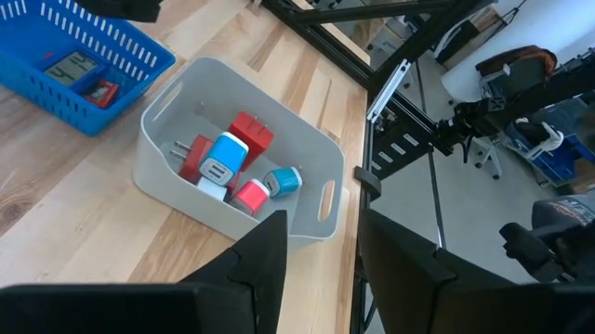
If the robot turns its camera a little to the right, does the blue tray located at (48, 27) move toward the middle of the view?
no

Moving the blue tray located at (48, 27) away from the photo's centre by pushing: which side is the pusher on, right or left?
right

